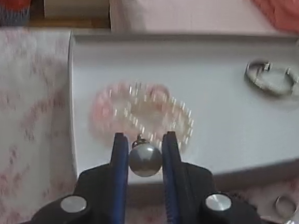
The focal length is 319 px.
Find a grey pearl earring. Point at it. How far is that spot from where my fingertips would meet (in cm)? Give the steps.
Where the fingertips would meet: pixel (144, 148), depth ≈ 13.1 cm
Grey pearl earring: pixel (145, 158), depth ≈ 11.9 cm
Forward = object depth - fingertip depth = 11.9 - 13.1 = -1.2 cm
Right of the fingertips ≈ 0.0 cm
Down from the fingertips ≈ 0.1 cm
Distance = √(forward² + right² + down²) = √((-1.2)² + 0.0² + 0.1²) = 1.2 cm
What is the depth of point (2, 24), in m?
1.860
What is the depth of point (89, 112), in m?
0.301
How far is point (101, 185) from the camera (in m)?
0.085
